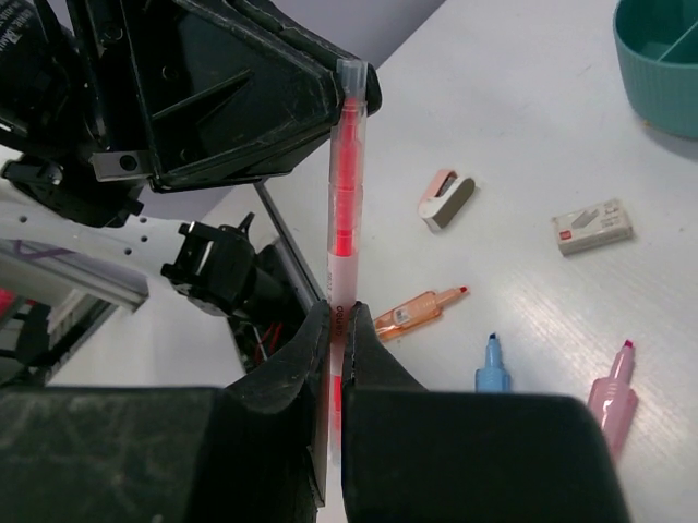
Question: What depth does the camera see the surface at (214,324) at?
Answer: I'd estimate 61.0 centimetres.

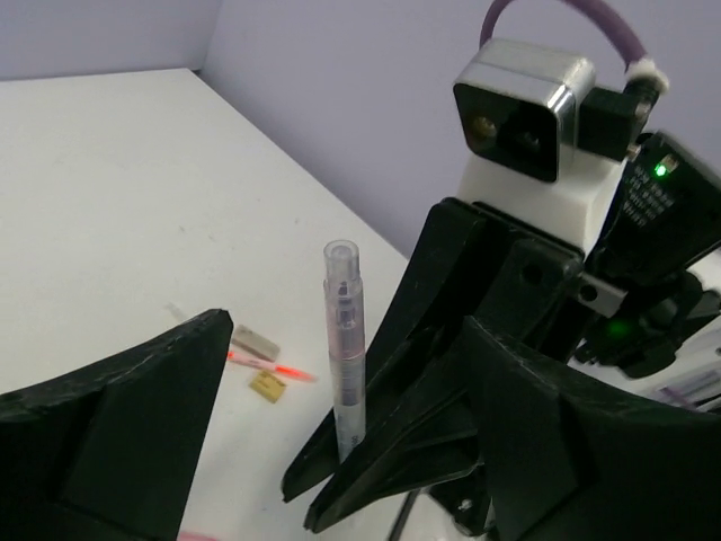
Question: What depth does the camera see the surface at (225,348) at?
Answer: I'd estimate 15.2 centimetres.

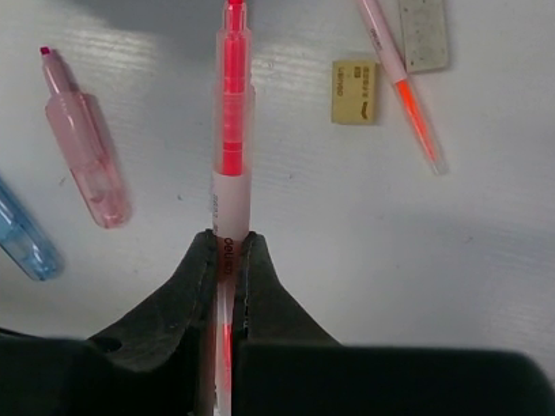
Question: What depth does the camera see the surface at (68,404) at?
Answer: I'd estimate 3.3 centimetres.

